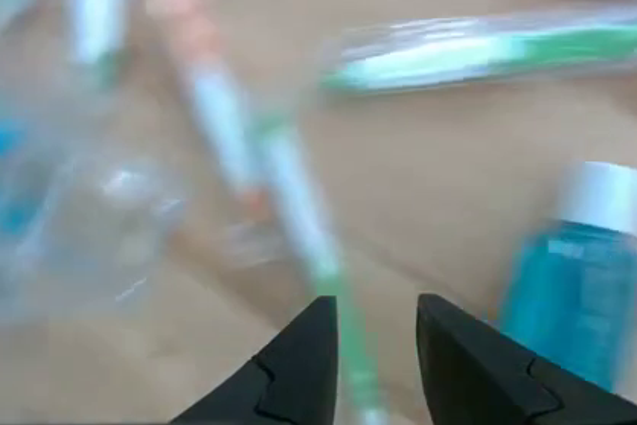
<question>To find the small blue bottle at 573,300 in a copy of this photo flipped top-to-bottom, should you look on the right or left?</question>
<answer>right</answer>
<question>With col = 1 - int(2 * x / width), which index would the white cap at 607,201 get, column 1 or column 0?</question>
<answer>column 0</answer>
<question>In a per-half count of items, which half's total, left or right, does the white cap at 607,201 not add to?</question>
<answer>left</answer>
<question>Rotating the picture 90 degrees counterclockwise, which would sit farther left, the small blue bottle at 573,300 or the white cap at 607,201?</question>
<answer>the white cap</answer>
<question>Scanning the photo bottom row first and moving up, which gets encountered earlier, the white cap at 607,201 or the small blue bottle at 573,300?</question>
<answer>the small blue bottle</answer>
